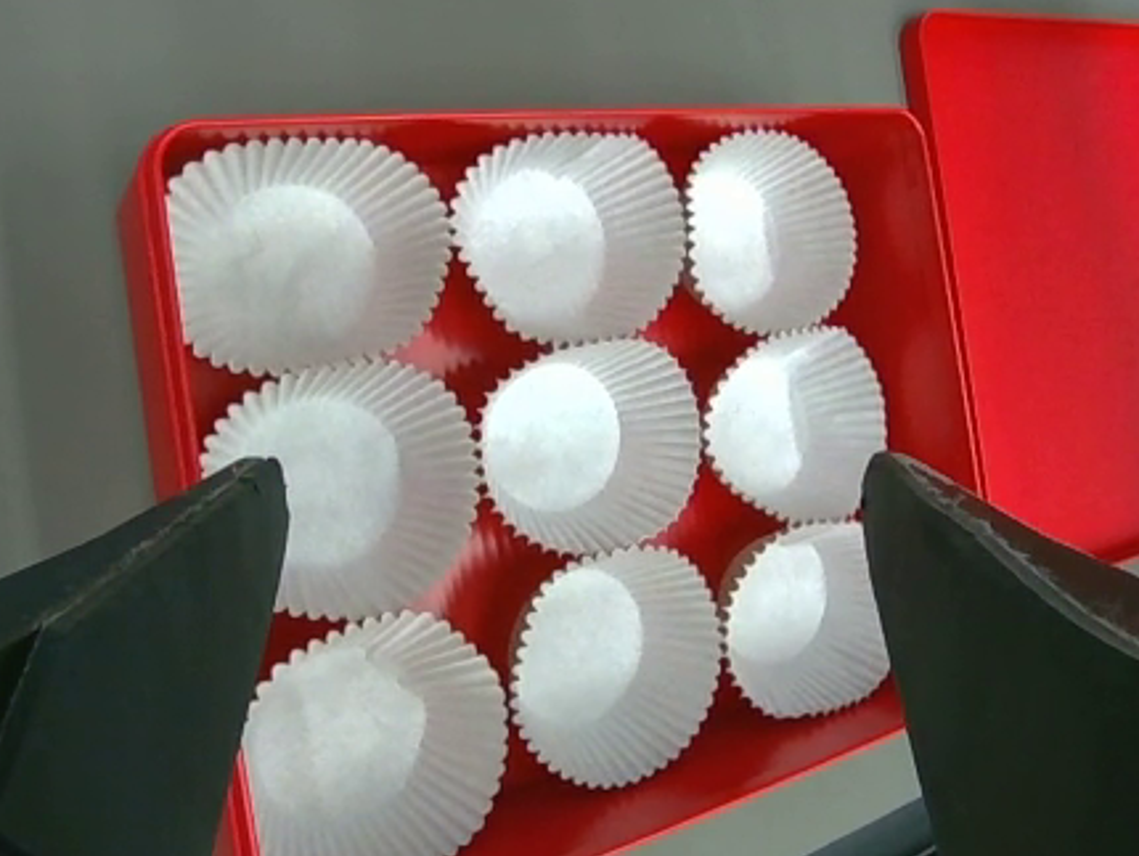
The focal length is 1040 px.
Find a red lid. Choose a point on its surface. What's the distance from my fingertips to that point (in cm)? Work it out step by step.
Where the fingertips would meet: pixel (571, 481), depth ≈ 14.9 cm
Red lid: pixel (1066, 123), depth ≈ 47.5 cm
Ahead = object depth - fingertip depth = 47.5 - 14.9 = 32.6 cm
Right of the fingertips ≈ 23.1 cm
Down from the fingertips ≈ -12.3 cm
Total distance = √(ahead² + right² + down²) = √(32.6² + 23.1² + (-12.3)²) = 41.8 cm
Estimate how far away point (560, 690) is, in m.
0.31
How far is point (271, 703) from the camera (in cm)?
27.2
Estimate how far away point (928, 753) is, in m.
0.12
